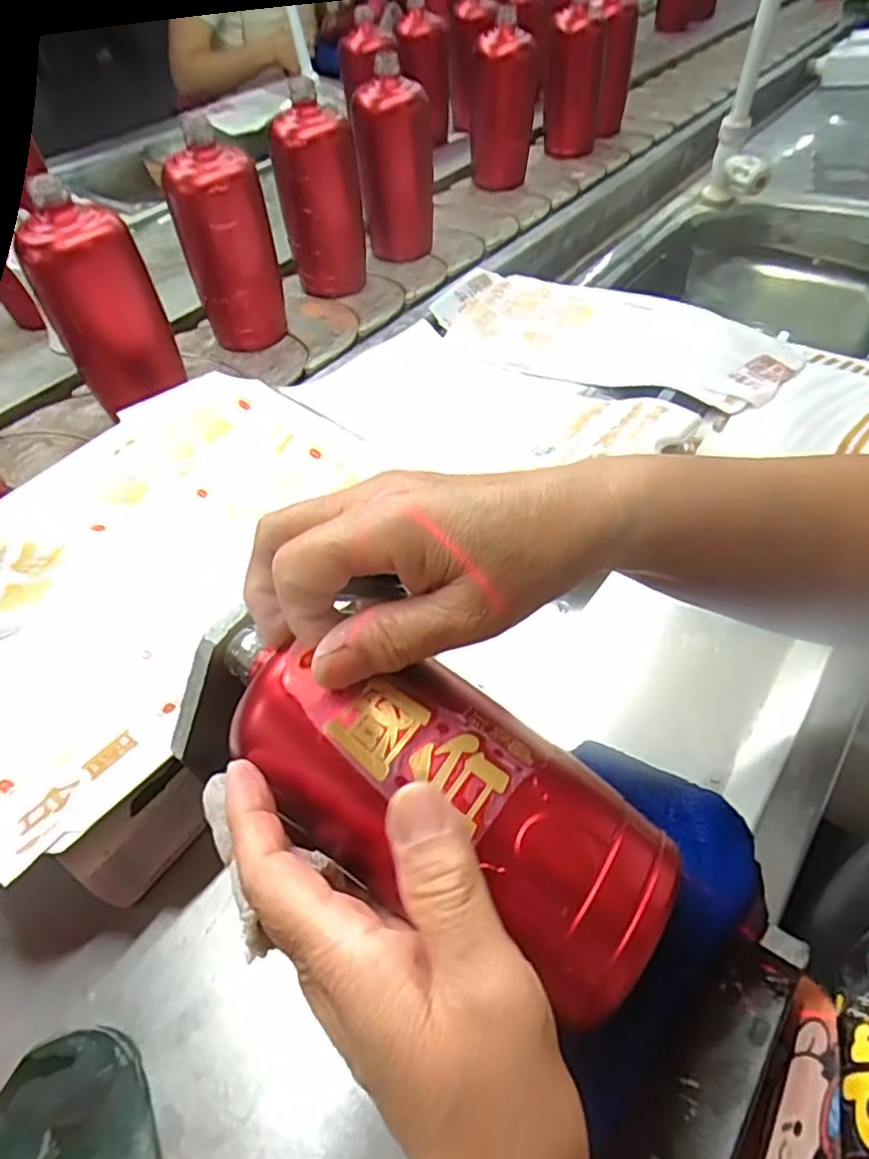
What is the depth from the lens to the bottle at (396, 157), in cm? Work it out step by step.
Edges: (381, 52), (411, 261)
Real span across the line of sight ≈ 24.4 cm
Span in pixels = √((411 − 381)² + (261 − 52)²) = 211 px
Focal length ≈ 630 px
Distance = focal length × real span / span in pixels = 630 × 24.4 / 211 = 72.9 cm
